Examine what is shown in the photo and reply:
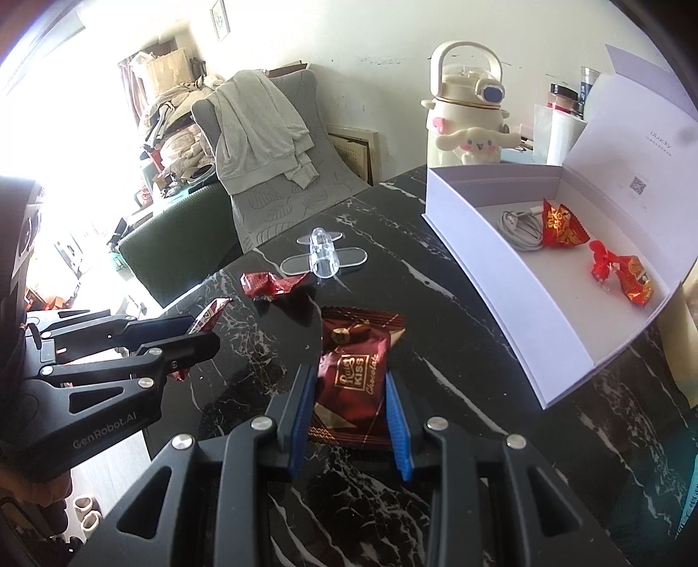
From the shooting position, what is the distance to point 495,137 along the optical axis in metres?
0.213

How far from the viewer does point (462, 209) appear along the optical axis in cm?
19.2

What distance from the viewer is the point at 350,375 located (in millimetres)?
118

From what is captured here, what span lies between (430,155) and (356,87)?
27.02 inches

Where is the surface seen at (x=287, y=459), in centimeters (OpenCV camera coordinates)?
(-1.7, 4.6, 6.7)

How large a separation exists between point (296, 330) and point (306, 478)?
0.109 m

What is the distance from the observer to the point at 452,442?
0.067m

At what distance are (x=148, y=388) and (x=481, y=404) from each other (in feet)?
0.589

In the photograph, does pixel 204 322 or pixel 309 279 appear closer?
pixel 204 322

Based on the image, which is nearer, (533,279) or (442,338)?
(533,279)

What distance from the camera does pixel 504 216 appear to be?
0.756ft

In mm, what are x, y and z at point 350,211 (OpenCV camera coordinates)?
(3, -104, 298)

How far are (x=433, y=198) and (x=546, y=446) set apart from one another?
0.232 meters

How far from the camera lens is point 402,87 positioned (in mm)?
578

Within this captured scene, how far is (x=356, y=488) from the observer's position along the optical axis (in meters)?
0.126

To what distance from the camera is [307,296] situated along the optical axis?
223 mm

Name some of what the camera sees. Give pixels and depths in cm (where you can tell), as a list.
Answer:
- pale sweater [258,127]: 67.5 cm
- coiled white cable [521,227]
- grey chair [333,173]: 85.9 cm
- white gift box [502,271]: 16.2 cm
- dark red Kiss chocolate packet [354,371]: 11.8 cm

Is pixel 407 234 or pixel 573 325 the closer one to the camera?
pixel 573 325
